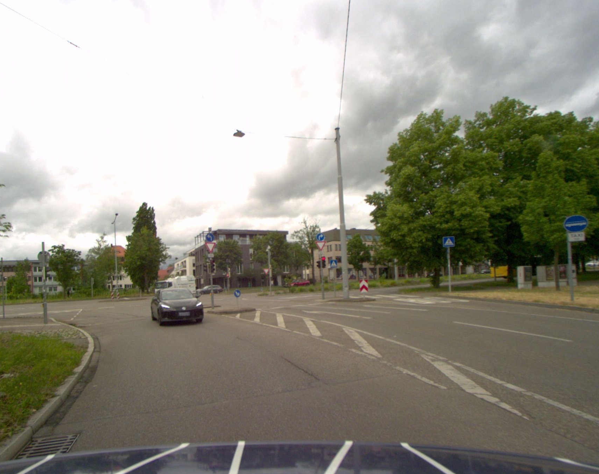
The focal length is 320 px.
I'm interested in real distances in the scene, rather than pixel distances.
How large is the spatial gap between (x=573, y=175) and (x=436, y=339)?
2797 cm

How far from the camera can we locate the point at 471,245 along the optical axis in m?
25.1

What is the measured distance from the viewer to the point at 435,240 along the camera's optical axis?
84.7ft

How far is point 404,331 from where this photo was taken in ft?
30.9

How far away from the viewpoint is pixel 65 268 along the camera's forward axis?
4485cm

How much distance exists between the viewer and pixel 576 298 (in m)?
16.1

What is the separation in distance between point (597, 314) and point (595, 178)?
24.5 meters

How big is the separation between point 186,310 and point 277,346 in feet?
18.0

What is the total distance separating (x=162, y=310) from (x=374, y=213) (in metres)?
21.3

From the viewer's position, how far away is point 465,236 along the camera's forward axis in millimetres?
25188

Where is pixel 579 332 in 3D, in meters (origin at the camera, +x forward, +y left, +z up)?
(8.69, -6.55, -2.37)

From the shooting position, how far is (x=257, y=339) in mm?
8274

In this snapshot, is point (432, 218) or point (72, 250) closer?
point (432, 218)

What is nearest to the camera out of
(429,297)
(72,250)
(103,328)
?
(103,328)

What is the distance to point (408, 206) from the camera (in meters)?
26.3

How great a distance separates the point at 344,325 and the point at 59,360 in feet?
27.9

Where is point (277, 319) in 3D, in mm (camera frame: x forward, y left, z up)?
(13588, 1037, -3592)

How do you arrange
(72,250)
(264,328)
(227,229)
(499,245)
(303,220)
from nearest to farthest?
(264,328), (499,245), (72,250), (303,220), (227,229)

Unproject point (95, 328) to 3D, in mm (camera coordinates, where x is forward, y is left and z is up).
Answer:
(12693, 9344, -4081)

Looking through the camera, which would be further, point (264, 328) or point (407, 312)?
point (407, 312)

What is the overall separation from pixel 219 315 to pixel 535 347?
1218 centimetres

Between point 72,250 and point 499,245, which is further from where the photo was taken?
point 72,250

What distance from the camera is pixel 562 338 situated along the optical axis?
8.05 m
